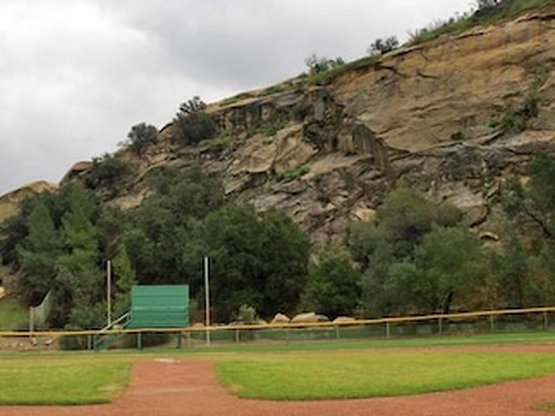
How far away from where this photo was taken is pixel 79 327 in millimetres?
65138

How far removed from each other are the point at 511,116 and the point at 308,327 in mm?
39682

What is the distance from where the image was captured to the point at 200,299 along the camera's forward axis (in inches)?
2870

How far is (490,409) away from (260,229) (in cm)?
5580

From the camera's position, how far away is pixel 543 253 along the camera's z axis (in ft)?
164

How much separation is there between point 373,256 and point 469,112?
82.2ft

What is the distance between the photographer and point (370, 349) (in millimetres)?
37021

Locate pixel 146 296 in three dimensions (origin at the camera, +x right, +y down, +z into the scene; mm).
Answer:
(-8566, 5787, 50426)

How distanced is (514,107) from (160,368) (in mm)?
57740

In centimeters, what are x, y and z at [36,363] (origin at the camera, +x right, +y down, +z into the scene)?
(-987, 638, 3133)

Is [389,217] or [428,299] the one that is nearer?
[428,299]

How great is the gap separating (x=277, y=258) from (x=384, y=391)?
167 feet

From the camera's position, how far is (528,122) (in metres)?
74.3

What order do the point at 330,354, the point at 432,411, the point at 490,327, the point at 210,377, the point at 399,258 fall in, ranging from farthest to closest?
the point at 399,258 > the point at 490,327 > the point at 330,354 > the point at 210,377 > the point at 432,411

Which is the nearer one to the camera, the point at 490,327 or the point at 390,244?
the point at 490,327

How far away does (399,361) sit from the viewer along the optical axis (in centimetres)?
2731

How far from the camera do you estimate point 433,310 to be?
52.0 meters

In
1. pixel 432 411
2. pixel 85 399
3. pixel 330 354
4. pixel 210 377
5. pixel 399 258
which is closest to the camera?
pixel 432 411

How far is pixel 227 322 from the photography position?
67.7m

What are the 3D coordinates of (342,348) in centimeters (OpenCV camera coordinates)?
(319, 697, 3949)

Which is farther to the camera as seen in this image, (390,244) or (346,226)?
(346,226)

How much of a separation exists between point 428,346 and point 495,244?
31302 mm

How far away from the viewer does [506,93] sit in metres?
78.6
